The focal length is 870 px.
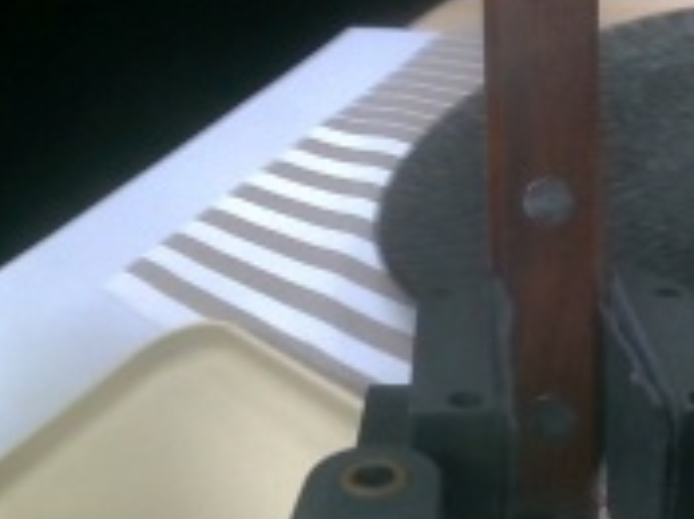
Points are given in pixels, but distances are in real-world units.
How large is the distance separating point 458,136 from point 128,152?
47.6 centimetres

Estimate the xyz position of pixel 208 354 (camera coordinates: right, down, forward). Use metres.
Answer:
(-0.053, 0.038, 0.353)

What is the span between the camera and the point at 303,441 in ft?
0.94

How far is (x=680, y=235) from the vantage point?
27.4 centimetres

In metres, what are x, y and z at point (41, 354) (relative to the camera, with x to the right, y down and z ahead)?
(-0.139, 0.044, 0.420)

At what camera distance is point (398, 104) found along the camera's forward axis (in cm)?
47.9

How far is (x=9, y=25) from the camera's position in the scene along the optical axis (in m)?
0.72

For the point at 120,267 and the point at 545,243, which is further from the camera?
the point at 120,267

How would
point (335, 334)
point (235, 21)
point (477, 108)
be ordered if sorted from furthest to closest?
point (235, 21), point (477, 108), point (335, 334)

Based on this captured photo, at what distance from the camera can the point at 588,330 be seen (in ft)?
0.28

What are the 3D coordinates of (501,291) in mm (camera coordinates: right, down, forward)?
(16, 3, 88)

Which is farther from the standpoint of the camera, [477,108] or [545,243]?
[477,108]

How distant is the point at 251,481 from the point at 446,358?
0.22m

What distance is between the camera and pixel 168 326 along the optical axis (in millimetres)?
393

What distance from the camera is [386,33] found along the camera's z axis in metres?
0.58

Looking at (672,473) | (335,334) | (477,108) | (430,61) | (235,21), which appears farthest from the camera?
(235,21)

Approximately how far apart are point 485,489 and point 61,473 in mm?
292

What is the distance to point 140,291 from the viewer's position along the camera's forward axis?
0.43 meters

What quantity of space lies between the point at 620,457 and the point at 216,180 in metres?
0.44

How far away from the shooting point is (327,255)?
38.2 centimetres

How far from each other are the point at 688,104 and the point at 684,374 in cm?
29.2

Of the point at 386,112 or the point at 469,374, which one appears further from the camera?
the point at 386,112

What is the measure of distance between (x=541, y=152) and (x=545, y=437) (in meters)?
0.03
